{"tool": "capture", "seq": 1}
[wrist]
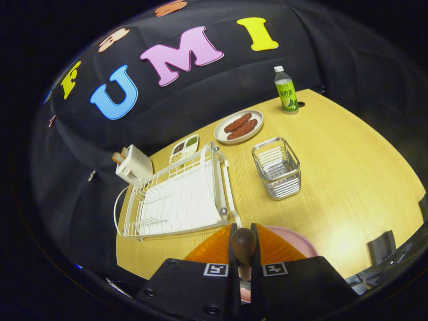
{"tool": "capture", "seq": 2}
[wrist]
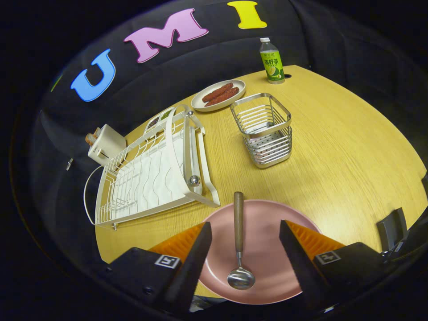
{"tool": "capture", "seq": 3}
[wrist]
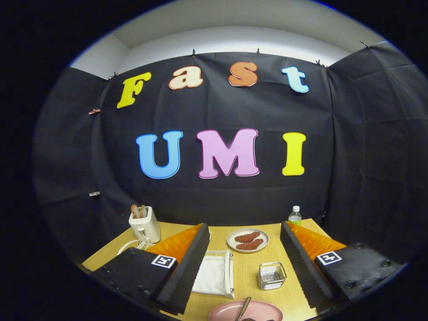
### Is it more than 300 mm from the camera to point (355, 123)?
yes

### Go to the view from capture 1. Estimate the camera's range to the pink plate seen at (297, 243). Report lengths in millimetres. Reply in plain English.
Seen from the camera, the pink plate seen at (297, 243) lies at a depth of 182 mm.

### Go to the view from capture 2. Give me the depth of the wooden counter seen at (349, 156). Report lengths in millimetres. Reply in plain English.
The depth at the wooden counter seen at (349, 156) is 171 mm.

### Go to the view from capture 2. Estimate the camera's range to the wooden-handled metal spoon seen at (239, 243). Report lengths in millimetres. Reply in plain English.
The camera is separated from the wooden-handled metal spoon seen at (239, 243) by 176 mm.

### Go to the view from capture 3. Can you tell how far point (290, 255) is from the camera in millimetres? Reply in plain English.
The estimated depth of point (290, 255) from the camera is 82 mm.

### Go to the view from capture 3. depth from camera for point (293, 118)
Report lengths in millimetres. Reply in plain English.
From the lens, point (293, 118) is about 795 mm away.

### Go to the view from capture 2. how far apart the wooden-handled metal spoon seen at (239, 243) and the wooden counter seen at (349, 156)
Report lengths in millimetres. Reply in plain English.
A string stretched from the wooden-handled metal spoon seen at (239, 243) to the wooden counter seen at (349, 156) would measure 247 mm.

